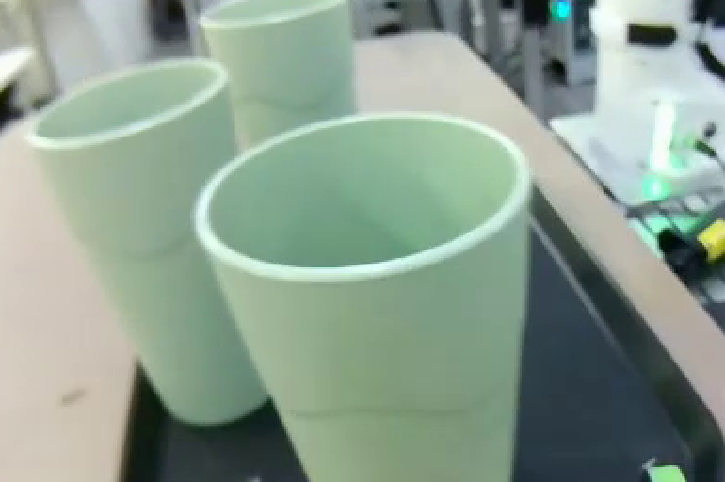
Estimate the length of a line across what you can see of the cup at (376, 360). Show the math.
Actual size ≈ 7.3 cm
Edges: (276, 405), (524, 295)
Size in pixels = √((524 − 276)² + (405 − 295)²) = 271 px
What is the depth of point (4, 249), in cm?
51.6
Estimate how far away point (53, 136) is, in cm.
27.3
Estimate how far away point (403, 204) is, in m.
0.22
